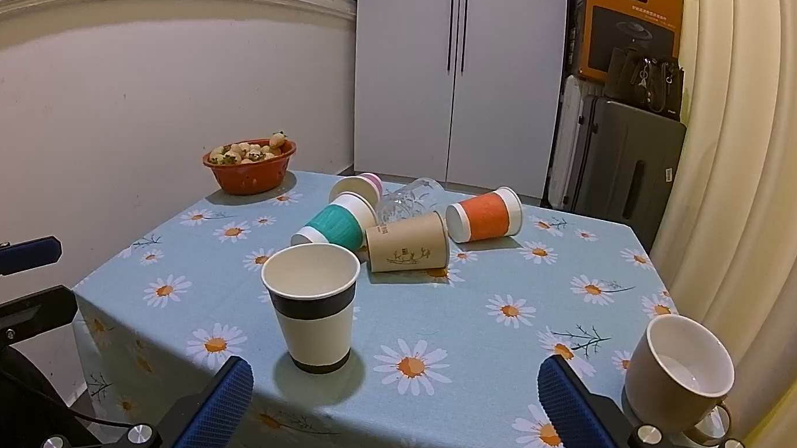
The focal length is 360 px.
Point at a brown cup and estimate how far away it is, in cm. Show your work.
Location: (414, 242)
Edges: (367, 247), (447, 238)
Size in the image = √((447 - 367)² + (247 - 238)²) = 81 px
Physical size ≈ 8.8 cm
Distance = focal length × physical size / size in the image = 360 × 8.8 / 81 = 39.1 cm
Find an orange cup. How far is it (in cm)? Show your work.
Location: (495, 213)
Edges: (481, 195), (487, 238)
Size in the image = √((487 - 481)² + (238 - 195)²) = 43 px
Physical size ≈ 6.0 cm
Distance = focal length × physical size / size in the image = 360 × 6.0 / 43 = 50.2 cm
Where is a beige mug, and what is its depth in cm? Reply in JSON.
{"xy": [673, 394], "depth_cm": 19.2}
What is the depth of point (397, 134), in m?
1.741
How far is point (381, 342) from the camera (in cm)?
32.6
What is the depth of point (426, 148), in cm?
173.7
